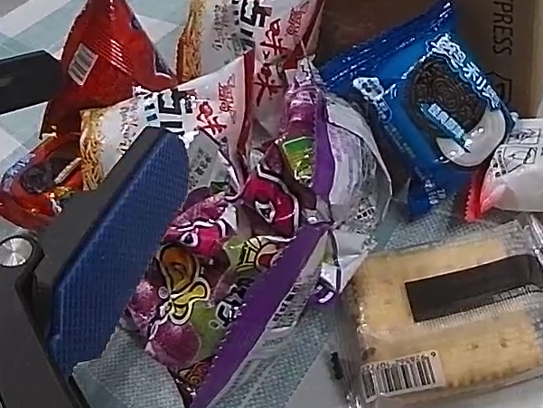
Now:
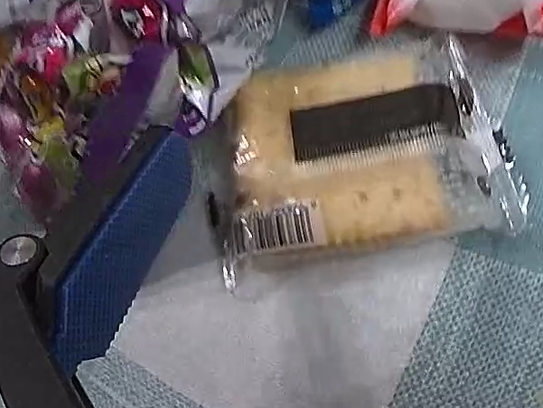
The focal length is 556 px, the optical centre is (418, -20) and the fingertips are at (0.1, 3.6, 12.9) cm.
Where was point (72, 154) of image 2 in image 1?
[219, 317]
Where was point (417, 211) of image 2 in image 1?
[521, 354]
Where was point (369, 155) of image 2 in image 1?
[476, 313]
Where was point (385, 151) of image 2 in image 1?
[489, 309]
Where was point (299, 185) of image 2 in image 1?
[418, 340]
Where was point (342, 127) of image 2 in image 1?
[451, 293]
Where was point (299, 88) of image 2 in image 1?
[409, 264]
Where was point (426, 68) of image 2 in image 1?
[515, 243]
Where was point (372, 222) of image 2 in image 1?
[483, 365]
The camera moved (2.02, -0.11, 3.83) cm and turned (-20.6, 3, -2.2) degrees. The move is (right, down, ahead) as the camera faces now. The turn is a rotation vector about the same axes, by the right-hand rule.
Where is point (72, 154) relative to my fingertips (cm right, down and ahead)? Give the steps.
Same point in image 1: (219, 317)
Lens distortion: too large to triangulate
Depth ≈ 11.7 cm
Right of the camera ≈ -8.9 cm
Down from the camera ≈ 4.4 cm
Offset = (right, down, depth) - fingertips = (-8.9, 4.4, 11.7) - (0.1, 3.6, 12.9) = (-9.0, 0.8, -1.2) cm
Would closing now pinch that exact spot? no
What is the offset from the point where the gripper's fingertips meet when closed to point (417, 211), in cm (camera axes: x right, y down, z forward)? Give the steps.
Same point in image 1: (521, 354)
Lens distortion: too large to triangulate
Depth ≈ 13.6 cm
Right of the camera ≈ 0.0 cm
Down from the camera ≈ 6.0 cm
Offset = (right, down, depth) - fingertips = (0.0, 6.0, 13.6) - (0.1, 3.6, 12.9) = (-0.1, 2.4, 0.7) cm
Would closing now pinch that exact spot? no
